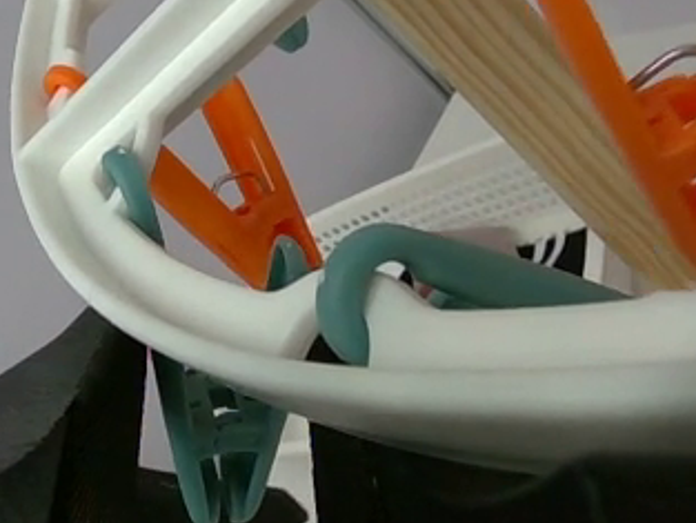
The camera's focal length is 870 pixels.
Is the point at [361, 159] more remote from the camera than the point at [590, 492]? Yes or no? Answer: Yes
What's the as-the-crow-flies distance from the point at [223, 310] to the point at [430, 38] (cm)? Digits only. Answer: 29
what depth is the point at [472, 34] at
Use cm. Digits only. Answer: 38
Looking at this photo, what's the depth of the point at [430, 38] (cm)? Digits only. Answer: 37
For the point at [388, 58] and the point at [45, 310], which is farther from the camera? Answer: point at [388, 58]
Please determine how far apart the point at [45, 310] and the point at [388, 58] are. Use cm. Digits only. Answer: 44
Depth of the point at [223, 310] from the viewer (cm)? Digits only. Answer: 10
